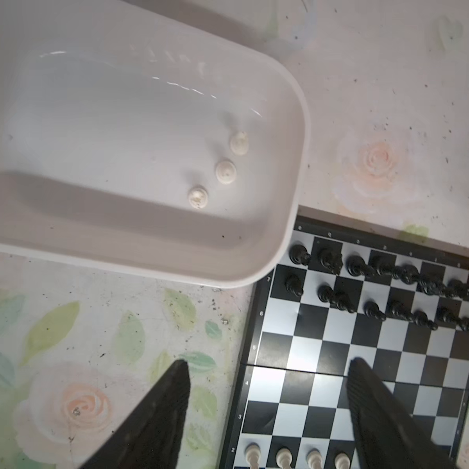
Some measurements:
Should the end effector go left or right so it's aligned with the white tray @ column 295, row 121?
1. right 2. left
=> 1. right
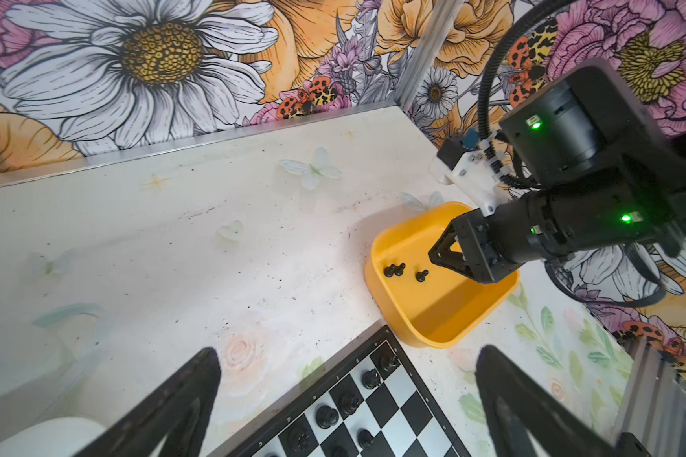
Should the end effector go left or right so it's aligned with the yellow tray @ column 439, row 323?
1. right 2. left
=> 1. right
